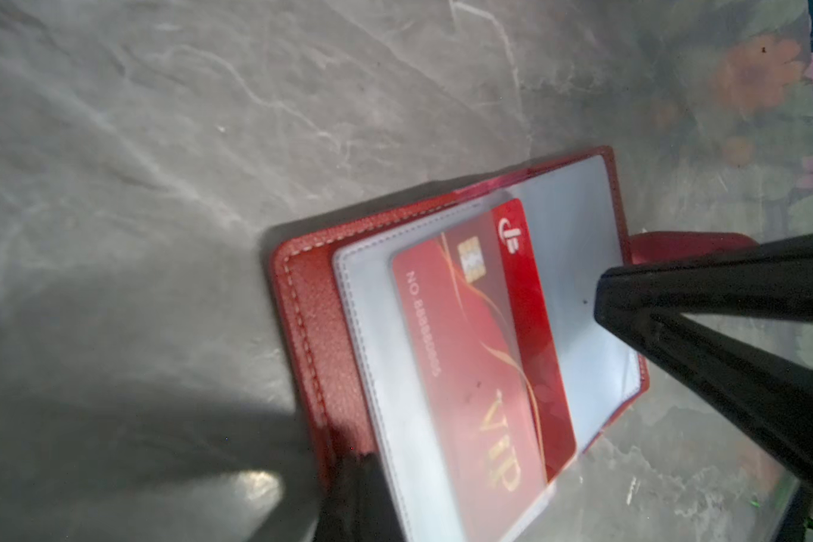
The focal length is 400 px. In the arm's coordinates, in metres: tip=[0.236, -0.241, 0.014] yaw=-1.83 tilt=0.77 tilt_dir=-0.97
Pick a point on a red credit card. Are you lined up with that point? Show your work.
Red credit card: at (480, 359)
Going straight down, the gripper lands at: (335, 459)
Gap right in the image ≈ 0.046 m
Gap up in the image ≈ 0.022 m
Image right, in the arm's axes = (cos(yaw), sin(yaw)) = (cos(-1.83), sin(-1.83)) = (-0.256, -0.967)
Image up, in the arm's axes = (-sin(yaw), cos(yaw)) = (0.967, -0.256)
Move = gap right · image right + gap up · image up = 0.046 · (-0.256, -0.967) + 0.022 · (0.967, -0.256) = (0.009, -0.050) m
New position = tip + move = (0.236, -0.241) + (0.009, -0.050) = (0.245, -0.291) m
Length of the move = √(0.009² + (-0.050)²) = 0.051 m
Lined up (within 0.02 m)? 0.051 ≥ 0.02, so no
